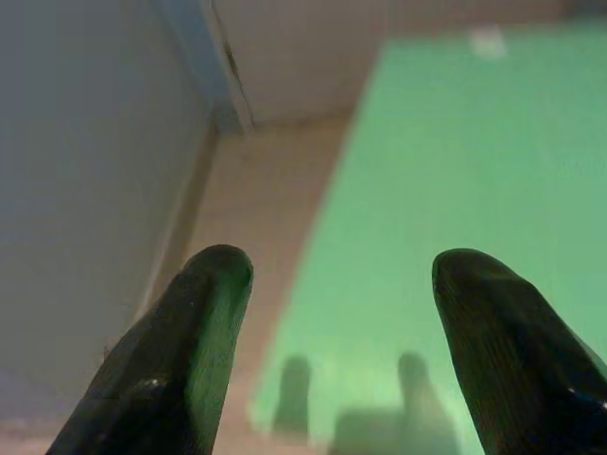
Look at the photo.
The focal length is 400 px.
**Compute the depth of pixel (582,349) in camera coordinates. Answer in metres. Leave out the unit.**
0.061

**Can you tell how far pixel (490,419) is from the camera in metres? Leave out the unit.**
0.070

**Where along the depth axis is pixel (501,62), counting from the camera in metres? Leave out the unit.**
0.396

**depth check: pixel (404,115) vs pixel (458,266), which is farther**
pixel (404,115)

